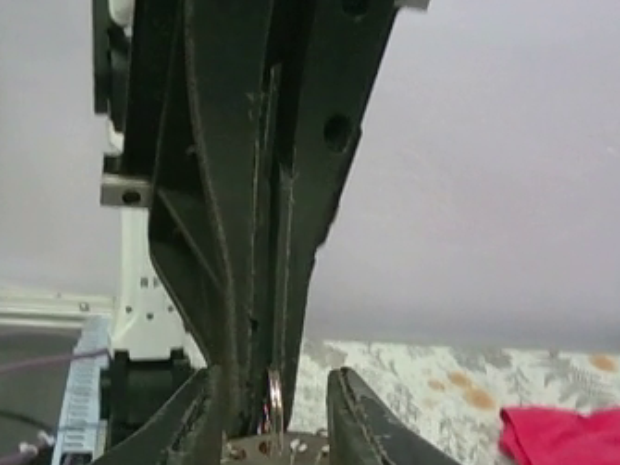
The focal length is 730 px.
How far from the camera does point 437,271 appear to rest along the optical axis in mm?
1007

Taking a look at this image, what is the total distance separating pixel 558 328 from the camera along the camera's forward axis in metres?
1.087

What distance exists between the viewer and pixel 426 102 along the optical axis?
2.950 feet

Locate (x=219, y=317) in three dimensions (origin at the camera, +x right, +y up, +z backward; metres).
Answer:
(-0.025, -0.023, -0.197)

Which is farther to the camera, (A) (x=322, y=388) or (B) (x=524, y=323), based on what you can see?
(B) (x=524, y=323)

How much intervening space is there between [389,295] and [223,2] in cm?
85.6

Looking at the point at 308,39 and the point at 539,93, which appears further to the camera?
the point at 539,93

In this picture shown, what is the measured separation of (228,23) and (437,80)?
743 mm

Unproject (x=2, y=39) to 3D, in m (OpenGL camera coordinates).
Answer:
(-0.330, 0.206, -0.780)

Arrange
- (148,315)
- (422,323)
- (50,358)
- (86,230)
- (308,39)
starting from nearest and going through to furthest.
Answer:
(308,39) → (148,315) → (50,358) → (86,230) → (422,323)

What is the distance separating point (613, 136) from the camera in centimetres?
96.0

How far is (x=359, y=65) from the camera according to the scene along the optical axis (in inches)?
7.46

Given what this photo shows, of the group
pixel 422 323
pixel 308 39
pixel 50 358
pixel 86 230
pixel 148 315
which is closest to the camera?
pixel 308 39

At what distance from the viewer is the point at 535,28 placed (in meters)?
0.879

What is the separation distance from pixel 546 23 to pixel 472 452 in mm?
504

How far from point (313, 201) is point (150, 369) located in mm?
447

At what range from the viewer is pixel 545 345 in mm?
1098

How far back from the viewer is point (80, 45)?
79.8 cm

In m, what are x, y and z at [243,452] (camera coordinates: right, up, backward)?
(-0.016, -0.052, -0.167)

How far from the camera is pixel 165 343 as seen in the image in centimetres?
59.5

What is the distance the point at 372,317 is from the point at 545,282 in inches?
9.98

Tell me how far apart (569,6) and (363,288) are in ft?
1.399

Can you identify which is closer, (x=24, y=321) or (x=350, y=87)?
(x=350, y=87)
